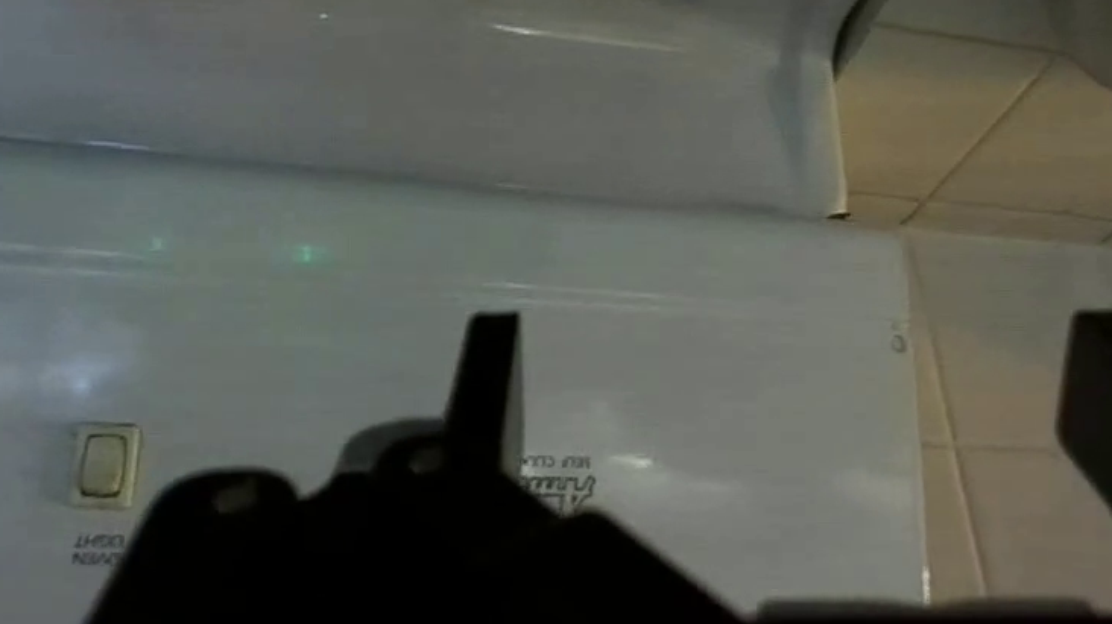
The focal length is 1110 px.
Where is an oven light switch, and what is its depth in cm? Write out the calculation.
Pixel: (104, 442)
Endpoints: (103, 506), (107, 424)
Apparent size = √((107 - 103)² + (506 - 424)²) = 82 px
True size ≈ 2.1 cm
Depth = focal length · true size / apparent size = 1110 · 2.1 / 82 = 28.4 cm
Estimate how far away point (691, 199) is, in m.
0.412
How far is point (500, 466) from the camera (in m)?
0.118
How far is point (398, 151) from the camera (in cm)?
39.3
